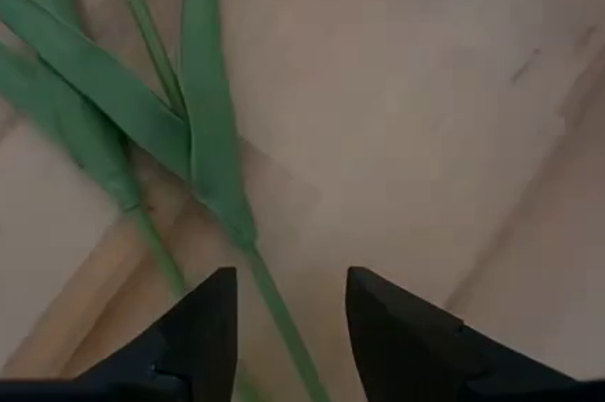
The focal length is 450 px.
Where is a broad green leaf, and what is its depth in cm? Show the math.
Pixel: (88, 67)
Opposite edges: (62, 73), (91, 41)
Size in the image = √((91 - 62)² + (73 - 41)²) = 43 px
Actual size ≈ 1.3 cm
Distance from the camera = focal length · actual size / size in the image = 450 · 1.3 / 43 = 13.6 cm
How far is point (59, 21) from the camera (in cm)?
13.1
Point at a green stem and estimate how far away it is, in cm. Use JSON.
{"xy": [302, 360], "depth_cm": 13.3}
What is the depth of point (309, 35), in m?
0.143
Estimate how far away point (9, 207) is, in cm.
13.5
